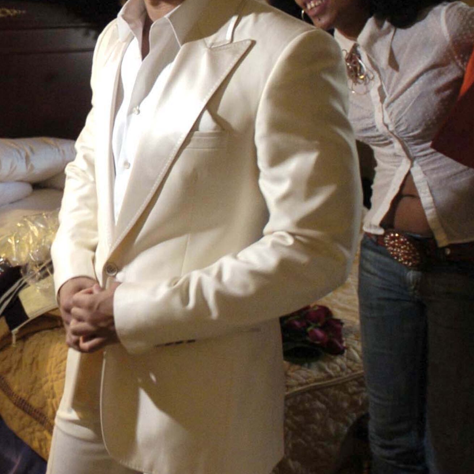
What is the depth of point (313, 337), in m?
2.025
